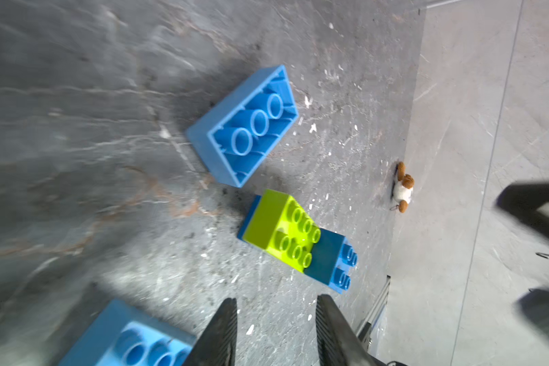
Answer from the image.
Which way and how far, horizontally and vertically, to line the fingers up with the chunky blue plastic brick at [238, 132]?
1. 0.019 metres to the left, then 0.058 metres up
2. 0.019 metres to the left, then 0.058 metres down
1
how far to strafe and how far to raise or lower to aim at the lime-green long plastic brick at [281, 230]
0.003 metres to the right, then 0.009 metres up.
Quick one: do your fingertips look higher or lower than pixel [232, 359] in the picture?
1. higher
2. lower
1
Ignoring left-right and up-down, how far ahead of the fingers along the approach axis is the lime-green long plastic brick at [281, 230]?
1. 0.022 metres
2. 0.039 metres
2
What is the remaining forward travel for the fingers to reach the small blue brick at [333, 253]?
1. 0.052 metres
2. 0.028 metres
1
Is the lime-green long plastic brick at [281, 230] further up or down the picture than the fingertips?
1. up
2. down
1
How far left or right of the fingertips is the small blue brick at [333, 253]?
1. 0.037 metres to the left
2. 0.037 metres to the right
2
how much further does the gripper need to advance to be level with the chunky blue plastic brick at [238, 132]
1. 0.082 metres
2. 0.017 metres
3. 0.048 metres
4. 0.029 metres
3
